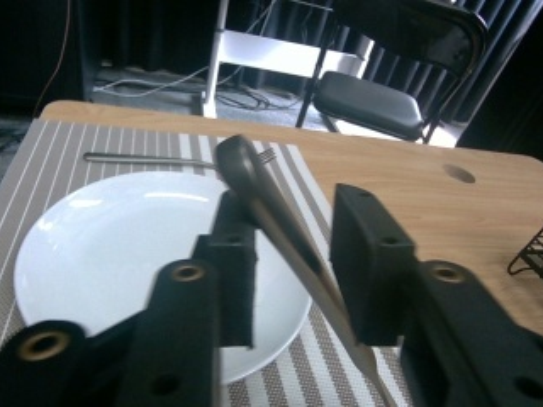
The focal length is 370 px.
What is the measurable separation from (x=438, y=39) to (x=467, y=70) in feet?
0.386

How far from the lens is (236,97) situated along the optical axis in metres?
2.122

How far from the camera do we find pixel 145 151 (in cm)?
38.9

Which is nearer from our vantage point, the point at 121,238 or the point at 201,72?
the point at 121,238

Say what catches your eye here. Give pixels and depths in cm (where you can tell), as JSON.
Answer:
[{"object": "knife", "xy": [275, 223]}, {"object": "fork", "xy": [148, 160], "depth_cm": 37.0}, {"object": "white plate", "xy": [106, 246], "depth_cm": 27.2}]

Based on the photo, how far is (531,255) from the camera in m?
0.398

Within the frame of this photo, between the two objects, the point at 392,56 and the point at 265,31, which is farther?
the point at 392,56

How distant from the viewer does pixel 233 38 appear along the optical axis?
176.0cm

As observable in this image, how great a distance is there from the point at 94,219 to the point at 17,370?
0.256 m

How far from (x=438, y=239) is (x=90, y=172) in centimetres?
35.9

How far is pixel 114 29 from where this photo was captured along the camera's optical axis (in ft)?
6.160

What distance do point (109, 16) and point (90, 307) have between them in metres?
2.029

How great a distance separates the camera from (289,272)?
287 mm

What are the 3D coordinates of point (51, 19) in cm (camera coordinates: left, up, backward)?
(75.9, 63.6, -124.3)

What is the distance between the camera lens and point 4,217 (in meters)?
0.274

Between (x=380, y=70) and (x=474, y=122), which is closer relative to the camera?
(x=474, y=122)

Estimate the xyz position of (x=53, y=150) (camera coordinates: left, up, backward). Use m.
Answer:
(0.214, 0.052, -0.354)

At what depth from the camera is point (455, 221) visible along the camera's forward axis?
0.436 m
